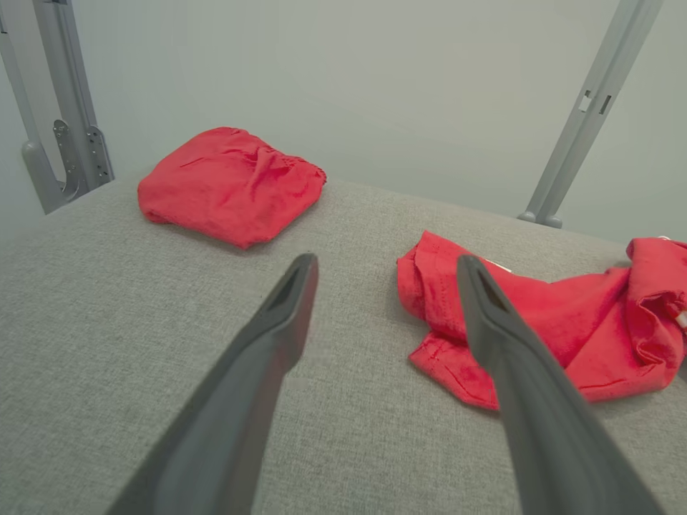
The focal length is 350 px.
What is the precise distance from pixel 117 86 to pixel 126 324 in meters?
0.64

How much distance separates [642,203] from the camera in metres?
0.64

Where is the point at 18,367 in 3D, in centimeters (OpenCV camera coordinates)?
(-17.4, 5.9, 19.6)

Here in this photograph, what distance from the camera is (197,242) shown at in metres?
0.29

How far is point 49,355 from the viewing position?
7.99 inches

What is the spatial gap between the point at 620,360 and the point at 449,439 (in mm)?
140

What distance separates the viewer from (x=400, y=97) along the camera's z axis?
604 millimetres

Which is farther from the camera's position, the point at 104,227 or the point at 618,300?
the point at 104,227

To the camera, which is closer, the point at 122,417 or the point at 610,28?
the point at 122,417

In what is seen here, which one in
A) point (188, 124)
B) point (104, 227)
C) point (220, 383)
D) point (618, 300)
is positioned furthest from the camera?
point (188, 124)

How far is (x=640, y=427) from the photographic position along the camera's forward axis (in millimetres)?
201

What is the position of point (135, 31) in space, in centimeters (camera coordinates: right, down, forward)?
(-35.8, -39.0, 60.4)

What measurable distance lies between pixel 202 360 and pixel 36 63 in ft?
2.29

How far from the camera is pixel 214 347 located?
21.6 cm

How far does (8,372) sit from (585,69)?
0.78 m

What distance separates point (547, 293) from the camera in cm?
25.9

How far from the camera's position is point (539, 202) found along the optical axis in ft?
2.19

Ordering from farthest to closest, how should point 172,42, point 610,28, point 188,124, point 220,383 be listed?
point 188,124 → point 172,42 → point 610,28 → point 220,383

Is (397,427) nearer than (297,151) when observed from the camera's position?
Yes

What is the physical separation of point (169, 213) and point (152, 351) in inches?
5.04

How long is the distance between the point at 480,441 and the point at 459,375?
0.04m

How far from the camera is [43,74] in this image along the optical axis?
61.1 cm

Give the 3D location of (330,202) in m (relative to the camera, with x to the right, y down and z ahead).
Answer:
(-0.013, -0.059, 0.371)
